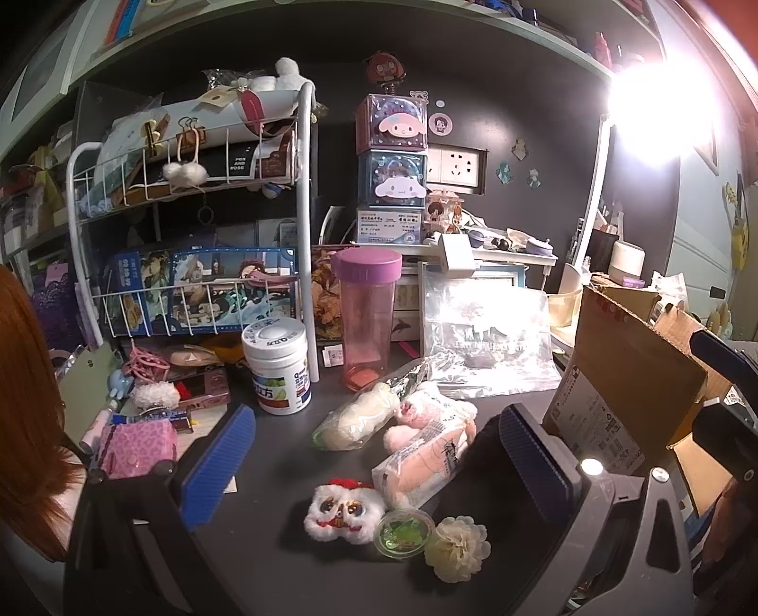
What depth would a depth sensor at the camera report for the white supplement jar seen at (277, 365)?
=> The camera is 27.9 cm from the white supplement jar seen at (277, 365).
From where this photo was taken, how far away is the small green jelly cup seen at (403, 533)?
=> Its depth is about 17.3 cm.
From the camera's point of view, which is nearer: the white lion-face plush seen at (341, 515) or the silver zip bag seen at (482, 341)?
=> Looks like the white lion-face plush.
